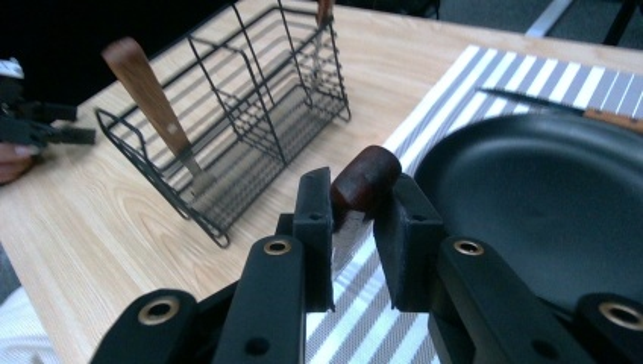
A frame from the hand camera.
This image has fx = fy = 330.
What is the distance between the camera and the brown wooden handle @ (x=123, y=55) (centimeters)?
around 15.3 centimeters

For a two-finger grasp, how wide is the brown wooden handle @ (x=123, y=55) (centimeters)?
around 1.5 centimeters

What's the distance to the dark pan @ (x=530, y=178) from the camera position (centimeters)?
around 28.6 centimeters

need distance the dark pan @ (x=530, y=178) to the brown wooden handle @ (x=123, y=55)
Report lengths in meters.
around 0.311 meters

